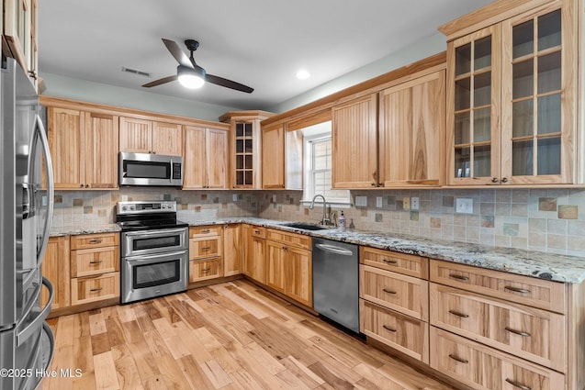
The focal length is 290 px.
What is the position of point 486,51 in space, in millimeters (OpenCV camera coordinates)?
(1281, -948, 1918)

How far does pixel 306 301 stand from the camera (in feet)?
9.83

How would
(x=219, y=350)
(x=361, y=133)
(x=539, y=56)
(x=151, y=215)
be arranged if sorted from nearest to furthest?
1. (x=539, y=56)
2. (x=219, y=350)
3. (x=361, y=133)
4. (x=151, y=215)

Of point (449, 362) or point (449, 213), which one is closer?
point (449, 362)

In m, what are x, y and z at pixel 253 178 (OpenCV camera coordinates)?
(-0.58, -0.24, 4.25)

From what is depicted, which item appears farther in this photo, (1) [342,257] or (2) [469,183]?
(1) [342,257]

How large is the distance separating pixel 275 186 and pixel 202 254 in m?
1.33

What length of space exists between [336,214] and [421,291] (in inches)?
61.5

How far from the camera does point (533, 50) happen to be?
5.65 ft

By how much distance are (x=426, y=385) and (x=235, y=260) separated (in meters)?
2.76

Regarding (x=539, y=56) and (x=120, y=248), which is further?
(x=120, y=248)

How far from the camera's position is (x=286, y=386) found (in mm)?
1908

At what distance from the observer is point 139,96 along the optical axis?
12.9ft

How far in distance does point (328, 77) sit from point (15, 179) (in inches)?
125

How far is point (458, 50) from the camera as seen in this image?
6.69 ft

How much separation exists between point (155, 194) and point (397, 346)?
342cm

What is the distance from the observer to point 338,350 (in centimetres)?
234

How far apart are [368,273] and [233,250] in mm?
2240

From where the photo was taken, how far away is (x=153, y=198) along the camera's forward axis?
3963 millimetres

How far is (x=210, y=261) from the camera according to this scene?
12.7 feet

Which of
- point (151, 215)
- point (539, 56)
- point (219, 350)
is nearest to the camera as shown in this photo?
point (539, 56)

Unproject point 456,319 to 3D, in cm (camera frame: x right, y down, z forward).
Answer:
(103, 78, 182)

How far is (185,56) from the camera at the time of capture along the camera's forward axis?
2312 mm
